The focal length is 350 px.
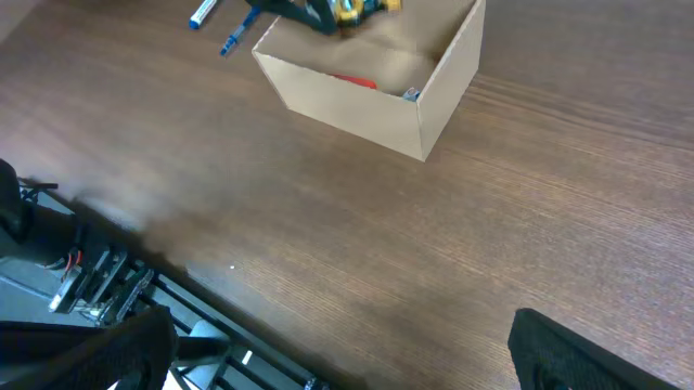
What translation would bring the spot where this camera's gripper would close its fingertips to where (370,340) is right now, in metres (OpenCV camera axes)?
(0.024, 0.099, 0.225)

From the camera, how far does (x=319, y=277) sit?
35.6cm

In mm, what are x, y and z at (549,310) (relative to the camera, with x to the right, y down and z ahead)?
(173, 98, 293)

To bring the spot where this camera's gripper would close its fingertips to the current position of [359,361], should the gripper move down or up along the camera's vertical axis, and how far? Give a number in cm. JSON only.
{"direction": "down", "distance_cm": 11.6}

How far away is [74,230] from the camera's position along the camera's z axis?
1.343 feet

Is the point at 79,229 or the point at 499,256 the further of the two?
the point at 79,229

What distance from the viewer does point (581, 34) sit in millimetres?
388

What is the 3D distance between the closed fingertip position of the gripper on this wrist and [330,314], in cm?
25.8

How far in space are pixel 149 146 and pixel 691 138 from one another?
616mm

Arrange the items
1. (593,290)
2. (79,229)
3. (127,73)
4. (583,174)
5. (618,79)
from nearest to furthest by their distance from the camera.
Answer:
(593,290) < (583,174) < (618,79) < (79,229) < (127,73)

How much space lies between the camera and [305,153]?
420 millimetres

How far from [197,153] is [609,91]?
48.0cm

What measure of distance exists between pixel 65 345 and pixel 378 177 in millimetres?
290

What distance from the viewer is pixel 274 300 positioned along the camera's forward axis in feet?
1.18

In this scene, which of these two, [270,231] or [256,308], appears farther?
[270,231]

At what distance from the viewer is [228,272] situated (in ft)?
1.26

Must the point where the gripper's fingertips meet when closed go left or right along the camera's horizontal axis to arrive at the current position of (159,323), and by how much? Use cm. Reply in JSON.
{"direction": "left", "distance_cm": 4.6}

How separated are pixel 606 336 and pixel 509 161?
169mm

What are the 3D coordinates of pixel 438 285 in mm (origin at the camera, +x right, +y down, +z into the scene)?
(87, 85, 324)

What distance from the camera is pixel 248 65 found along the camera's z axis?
50.6cm

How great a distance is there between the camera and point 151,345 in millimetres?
84

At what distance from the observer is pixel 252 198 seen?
16.30 inches

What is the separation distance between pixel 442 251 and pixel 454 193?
0.06 metres

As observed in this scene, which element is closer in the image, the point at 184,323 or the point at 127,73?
the point at 184,323

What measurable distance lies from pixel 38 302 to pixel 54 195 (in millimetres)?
151

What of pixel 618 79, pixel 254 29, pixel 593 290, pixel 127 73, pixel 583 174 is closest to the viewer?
pixel 593 290

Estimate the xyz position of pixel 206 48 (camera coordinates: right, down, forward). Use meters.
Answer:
(-0.215, -0.228, 0.547)
